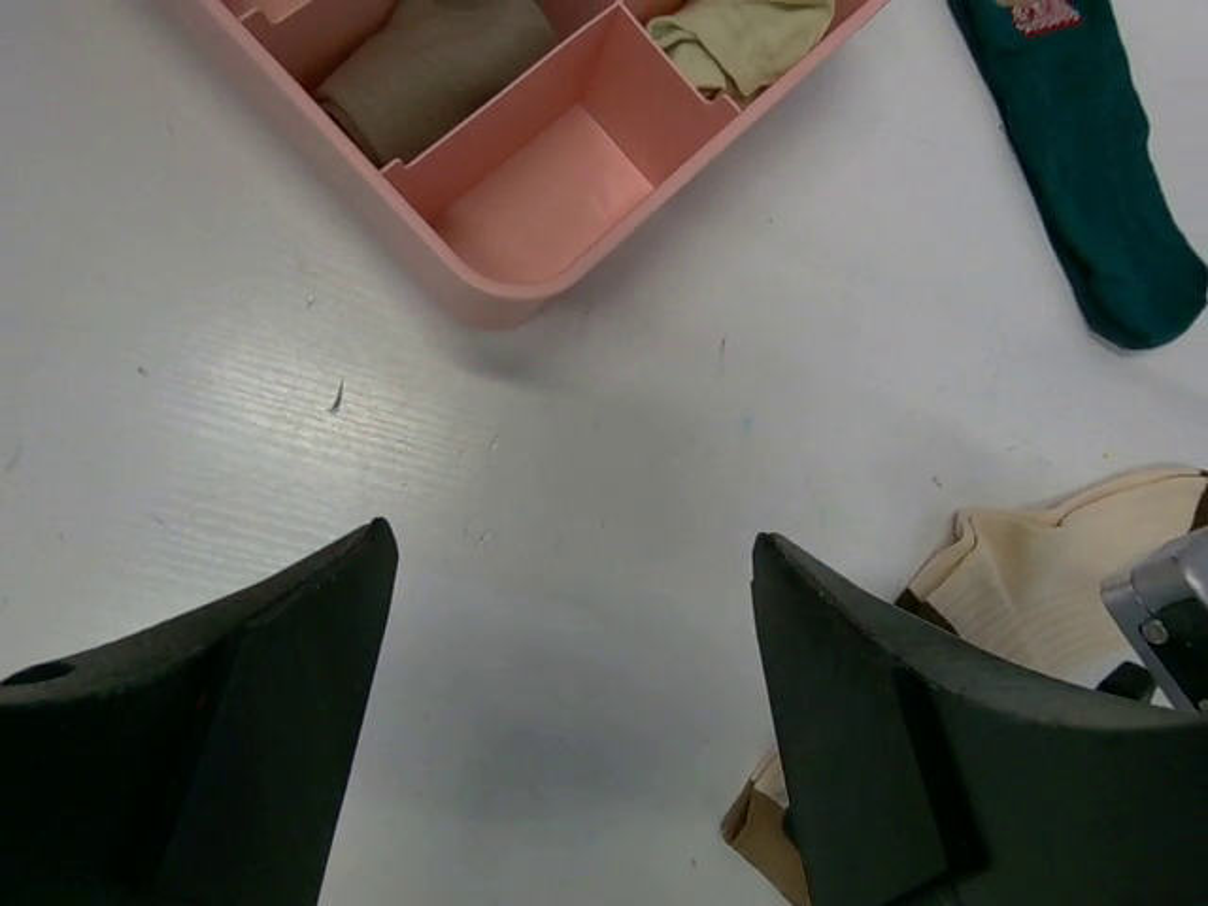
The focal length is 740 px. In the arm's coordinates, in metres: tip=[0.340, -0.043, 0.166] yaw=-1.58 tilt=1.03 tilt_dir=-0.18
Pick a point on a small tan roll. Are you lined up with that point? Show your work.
Small tan roll: at (442, 57)
Spot straight below the gripper: (478, 547)
Offset right in the image ≈ -0.027 m
Offset up in the image ≈ 0.166 m
Image right, in the arm's axes = (cos(yaw), sin(yaw)) = (cos(-1.58), sin(-1.58)) = (-0.009, -1.000)
Image up, in the arm's axes = (-sin(yaw), cos(yaw)) = (1.000, -0.009)
Move = offset right × image right + offset up × image up = -0.027 × (-0.009, -1.000) + 0.166 × (1.000, -0.009) = (0.166, 0.026) m
Target = tip + move = (0.340, -0.043) + (0.166, 0.026) = (0.506, -0.017) m
Distance to move = √(0.166² + 0.026²) = 0.168 m
Lined up (within 0.02 m)? 0.168 ≥ 0.02, so no
